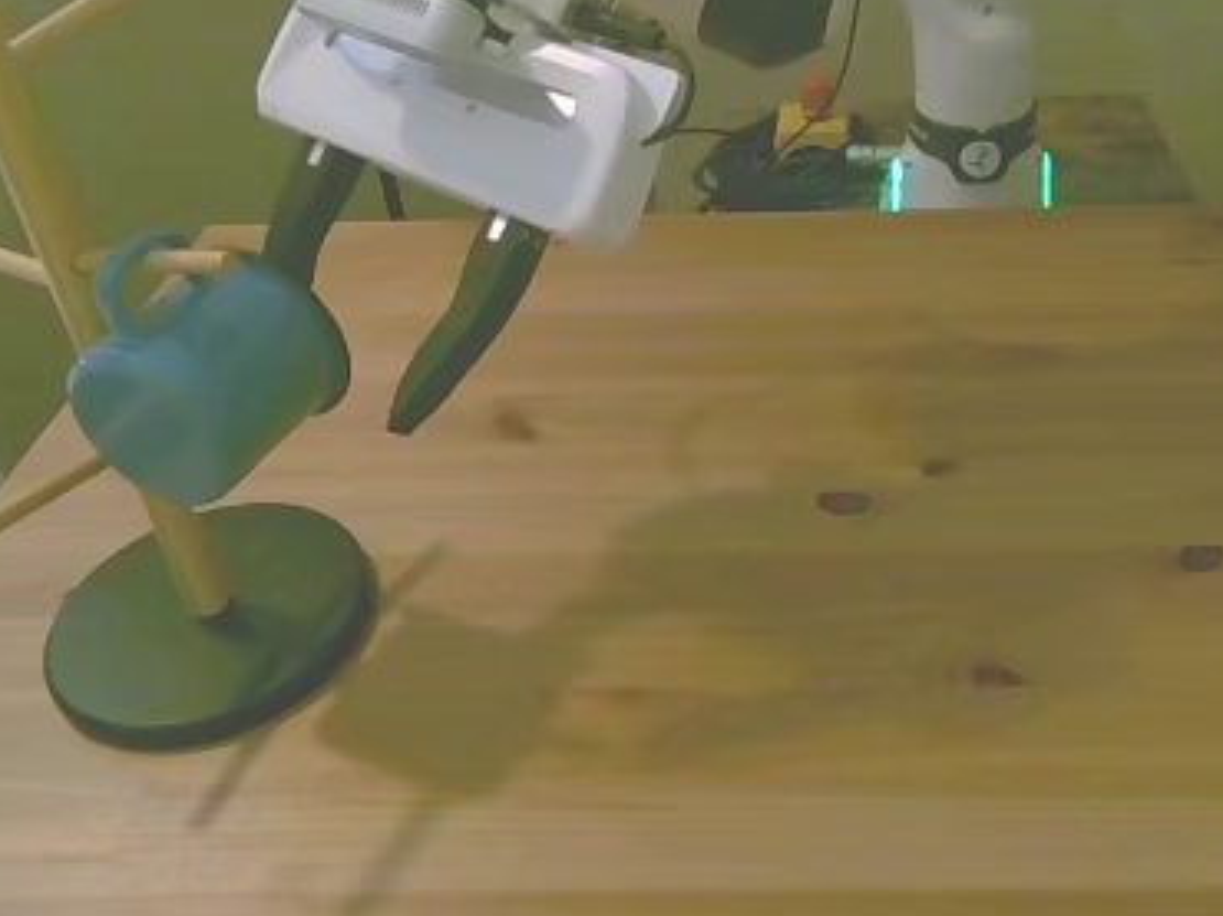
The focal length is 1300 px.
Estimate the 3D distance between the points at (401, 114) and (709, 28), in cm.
16.1
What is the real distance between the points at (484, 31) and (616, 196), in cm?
9.3
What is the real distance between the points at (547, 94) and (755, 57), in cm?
14.0
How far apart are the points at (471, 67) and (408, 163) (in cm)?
4.8
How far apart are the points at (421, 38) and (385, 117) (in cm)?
3.8
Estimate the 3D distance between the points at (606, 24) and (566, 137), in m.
0.06
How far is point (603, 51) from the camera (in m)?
0.52
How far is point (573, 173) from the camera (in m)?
0.51
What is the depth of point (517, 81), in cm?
53.6
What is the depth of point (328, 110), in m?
0.56
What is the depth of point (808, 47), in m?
0.64
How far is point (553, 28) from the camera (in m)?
0.54
